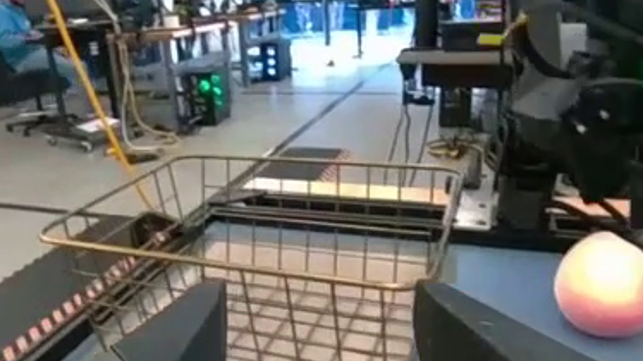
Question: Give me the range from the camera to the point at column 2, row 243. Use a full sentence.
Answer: The depth at the point at column 2, row 243 is 2.83 m.

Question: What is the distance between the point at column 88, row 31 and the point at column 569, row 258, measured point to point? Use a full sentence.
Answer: The point at column 88, row 31 and the point at column 569, row 258 sit about 5.01 m from each other.

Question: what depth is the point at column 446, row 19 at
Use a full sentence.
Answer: The distance from the camera to the point at column 446, row 19 is 1.18 m.

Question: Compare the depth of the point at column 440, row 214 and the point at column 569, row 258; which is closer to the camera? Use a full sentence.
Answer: From the camera's viewpoint, the closer of the point at column 440, row 214 and the point at column 569, row 258 is the point at column 569, row 258.

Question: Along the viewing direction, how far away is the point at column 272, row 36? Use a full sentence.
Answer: The point at column 272, row 36 sits 5.68 m from the camera.

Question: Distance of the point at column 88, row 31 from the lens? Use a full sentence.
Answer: Along the camera's viewing axis, the point at column 88, row 31 is 4.75 m out.

